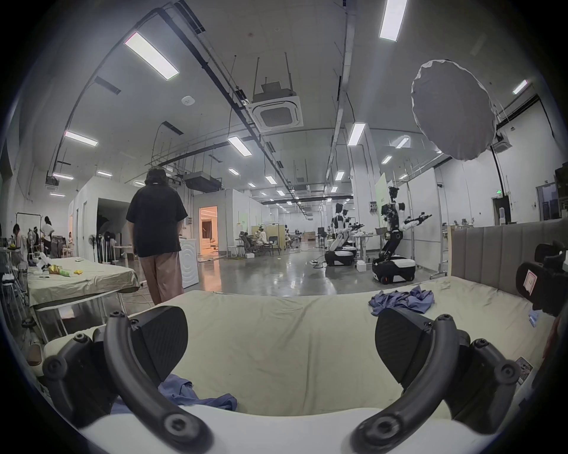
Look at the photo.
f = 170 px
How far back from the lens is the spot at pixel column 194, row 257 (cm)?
269.1 centimeters.

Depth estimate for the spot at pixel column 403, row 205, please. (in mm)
2069 millimeters.

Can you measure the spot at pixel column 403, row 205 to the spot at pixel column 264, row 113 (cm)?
302.0 centimeters.

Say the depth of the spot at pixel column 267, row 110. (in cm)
274.2 centimeters.

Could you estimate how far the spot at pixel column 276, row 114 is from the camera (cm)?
290.6 centimeters.

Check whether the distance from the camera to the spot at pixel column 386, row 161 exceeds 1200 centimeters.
Nope.

